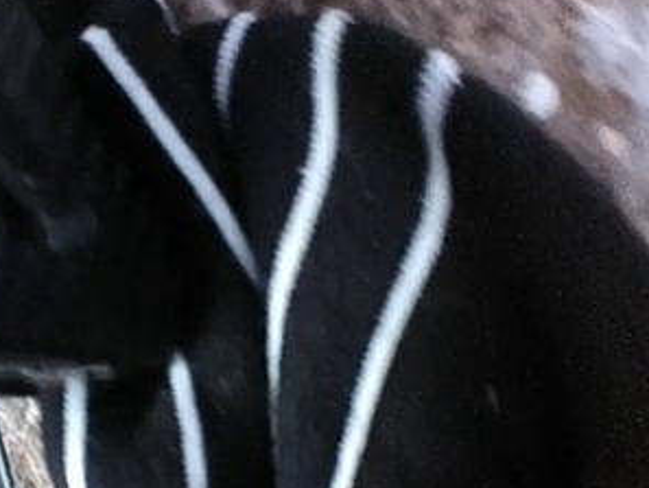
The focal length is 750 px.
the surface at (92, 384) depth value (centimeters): 6.7
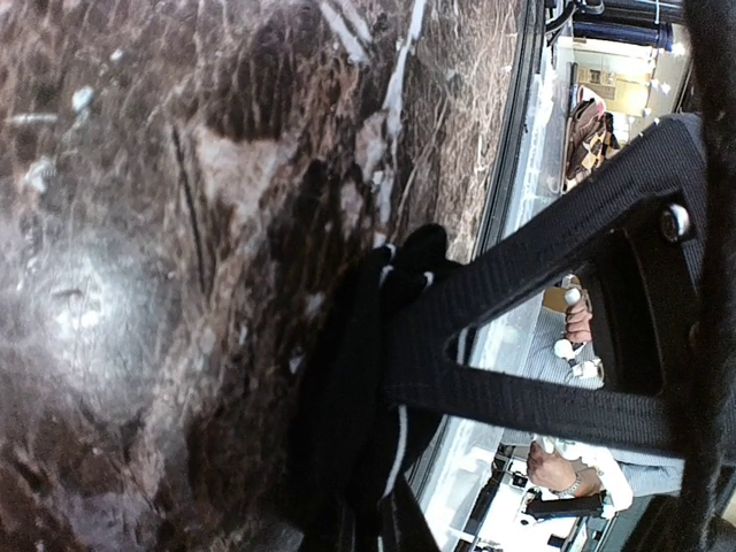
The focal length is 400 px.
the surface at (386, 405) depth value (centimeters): 7.7
